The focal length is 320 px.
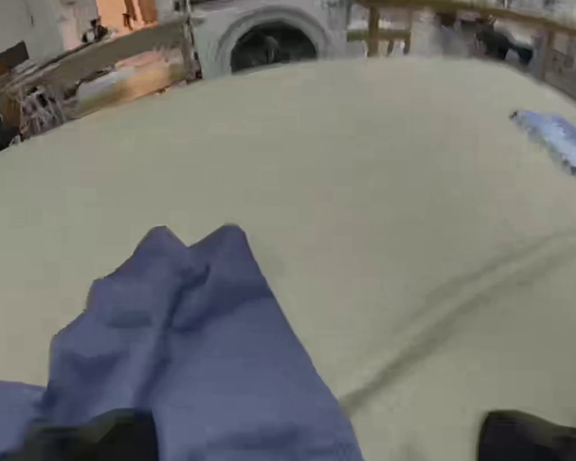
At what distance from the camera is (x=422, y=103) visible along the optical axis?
1.545ft

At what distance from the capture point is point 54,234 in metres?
0.348

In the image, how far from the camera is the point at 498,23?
8.976 ft

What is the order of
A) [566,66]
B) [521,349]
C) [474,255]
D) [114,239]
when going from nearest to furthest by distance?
1. [521,349]
2. [474,255]
3. [114,239]
4. [566,66]

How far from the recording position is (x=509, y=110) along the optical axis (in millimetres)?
438

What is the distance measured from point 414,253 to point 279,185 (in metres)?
0.157

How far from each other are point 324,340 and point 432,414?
3.22 inches

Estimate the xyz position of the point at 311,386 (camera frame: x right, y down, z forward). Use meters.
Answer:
(0.011, 0.083, 0.159)

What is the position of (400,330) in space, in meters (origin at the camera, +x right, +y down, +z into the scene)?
(0.073, 0.064, 0.193)

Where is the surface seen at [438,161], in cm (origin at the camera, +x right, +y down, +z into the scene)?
(16.7, -8.0, 33.4)

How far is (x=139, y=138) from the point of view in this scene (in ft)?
1.703

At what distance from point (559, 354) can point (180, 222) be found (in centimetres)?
34.2

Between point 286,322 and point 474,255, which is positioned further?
point 474,255

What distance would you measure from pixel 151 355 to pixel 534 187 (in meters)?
0.388

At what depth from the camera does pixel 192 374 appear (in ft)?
0.566

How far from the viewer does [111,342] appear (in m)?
0.195

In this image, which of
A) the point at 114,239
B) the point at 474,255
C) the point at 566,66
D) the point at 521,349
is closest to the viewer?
the point at 521,349

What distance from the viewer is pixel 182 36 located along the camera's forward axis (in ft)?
4.034

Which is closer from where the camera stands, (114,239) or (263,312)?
(263,312)

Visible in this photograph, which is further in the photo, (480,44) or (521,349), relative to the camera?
(480,44)

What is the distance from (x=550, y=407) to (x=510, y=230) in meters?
0.160

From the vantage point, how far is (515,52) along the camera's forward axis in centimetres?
276.5

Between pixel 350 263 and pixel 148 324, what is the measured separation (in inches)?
6.02
